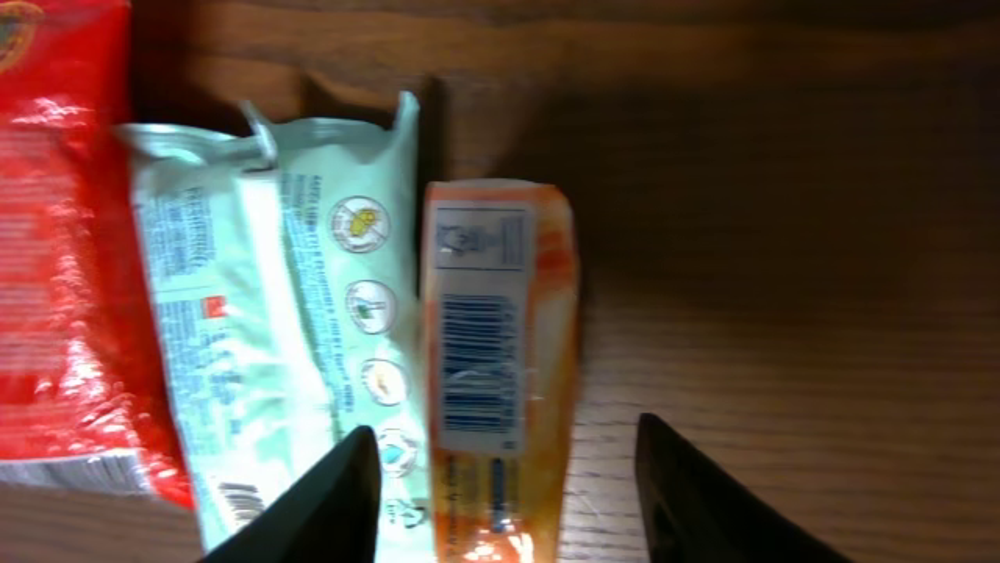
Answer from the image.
farther one between the red snack bag and the wipes packet at (502, 274): red snack bag
the black printed barcode at (480, 337) width estimate (cm): 1.3
approx. length of the black printed barcode at (480, 337) (cm): 2.5
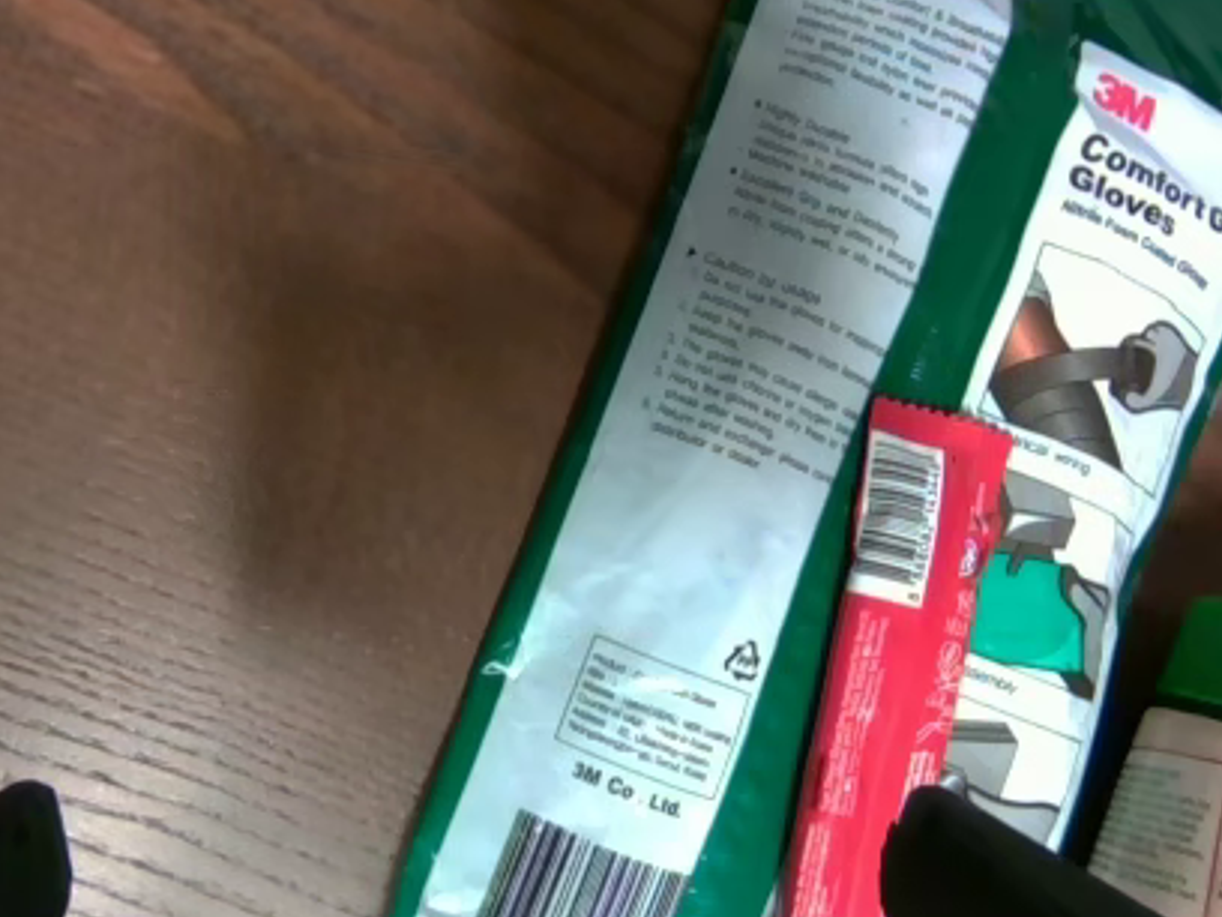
the white barcode label at (903, 462) width estimate (cm): 1.5
approx. length of the white barcode label at (903, 462) (cm): 3.2
